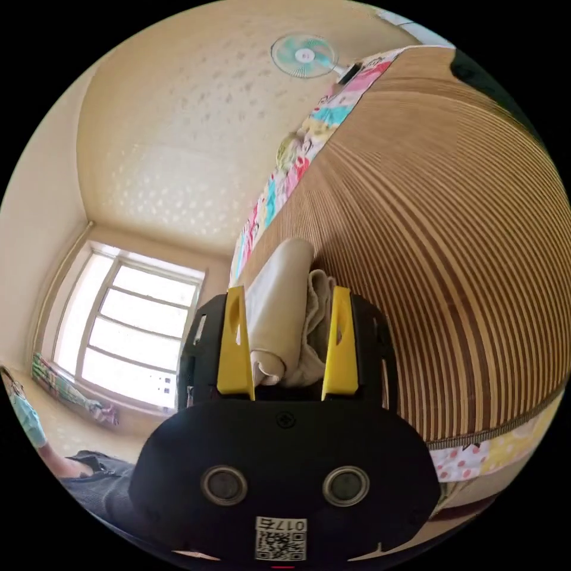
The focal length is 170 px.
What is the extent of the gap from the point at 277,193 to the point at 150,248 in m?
2.05

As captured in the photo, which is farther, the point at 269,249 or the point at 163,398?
the point at 163,398

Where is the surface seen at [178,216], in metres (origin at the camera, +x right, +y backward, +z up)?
(-1.322, -1.662, 0.908)

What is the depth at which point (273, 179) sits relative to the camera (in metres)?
1.20

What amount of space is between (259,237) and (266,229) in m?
0.11

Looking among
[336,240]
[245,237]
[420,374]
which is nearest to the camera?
[420,374]

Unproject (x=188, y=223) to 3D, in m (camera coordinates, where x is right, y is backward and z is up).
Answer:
(-1.221, -1.773, 0.849)

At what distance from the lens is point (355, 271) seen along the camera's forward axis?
0.860 ft

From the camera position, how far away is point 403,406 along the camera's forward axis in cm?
13.4

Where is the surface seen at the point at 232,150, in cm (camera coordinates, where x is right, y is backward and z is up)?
(-46.9, -109.7, 122.4)

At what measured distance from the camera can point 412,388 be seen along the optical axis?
0.13m

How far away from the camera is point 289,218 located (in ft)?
2.04

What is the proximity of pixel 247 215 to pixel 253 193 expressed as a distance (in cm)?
29.2

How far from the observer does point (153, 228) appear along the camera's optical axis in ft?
5.73

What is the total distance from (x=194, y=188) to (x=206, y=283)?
1.20m

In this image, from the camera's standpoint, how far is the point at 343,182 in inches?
13.85

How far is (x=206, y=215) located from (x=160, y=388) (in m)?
2.07

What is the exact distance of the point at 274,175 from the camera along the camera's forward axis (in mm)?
1219

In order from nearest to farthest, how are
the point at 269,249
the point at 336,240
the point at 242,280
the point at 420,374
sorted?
the point at 420,374, the point at 336,240, the point at 269,249, the point at 242,280

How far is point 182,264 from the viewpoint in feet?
6.67

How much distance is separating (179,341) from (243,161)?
2087 mm

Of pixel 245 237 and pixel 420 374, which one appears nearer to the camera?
pixel 420 374
